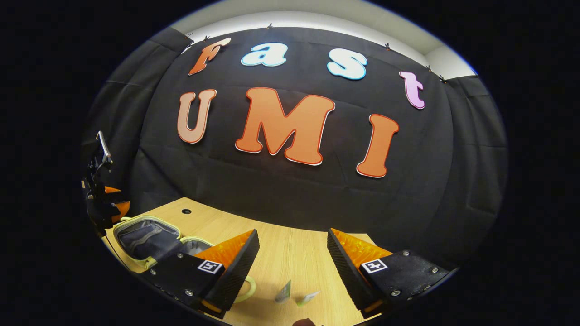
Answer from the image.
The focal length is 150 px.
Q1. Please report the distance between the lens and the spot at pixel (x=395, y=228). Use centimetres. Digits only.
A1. 61.9

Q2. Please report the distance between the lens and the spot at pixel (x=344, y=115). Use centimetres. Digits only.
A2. 54.1

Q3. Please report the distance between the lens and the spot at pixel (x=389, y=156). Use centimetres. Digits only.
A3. 55.4

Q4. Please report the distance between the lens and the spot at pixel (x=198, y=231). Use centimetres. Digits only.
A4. 46.3

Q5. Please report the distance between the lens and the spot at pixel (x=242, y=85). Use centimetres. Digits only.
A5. 55.4

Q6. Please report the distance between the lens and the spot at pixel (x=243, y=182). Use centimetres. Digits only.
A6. 63.7

